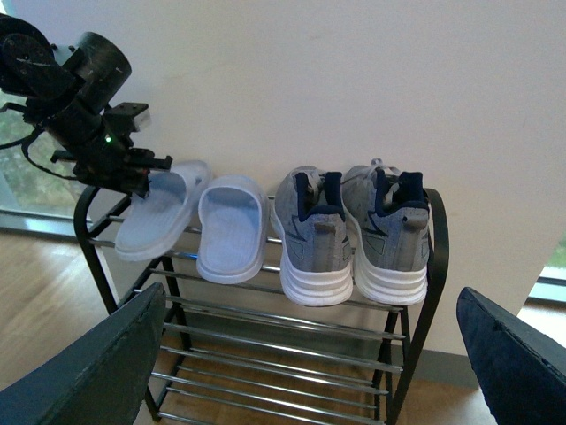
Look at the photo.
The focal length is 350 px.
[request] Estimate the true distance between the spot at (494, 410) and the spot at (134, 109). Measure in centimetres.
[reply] About 44.1 centimetres
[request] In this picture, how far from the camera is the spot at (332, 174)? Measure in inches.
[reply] About 17.1 inches
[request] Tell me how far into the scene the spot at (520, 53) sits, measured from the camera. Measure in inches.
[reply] About 17.3 inches
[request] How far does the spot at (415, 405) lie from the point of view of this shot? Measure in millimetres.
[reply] About 763 millimetres
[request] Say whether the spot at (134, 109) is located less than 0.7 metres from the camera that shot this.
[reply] Yes
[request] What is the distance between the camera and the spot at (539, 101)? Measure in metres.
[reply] About 0.462 metres
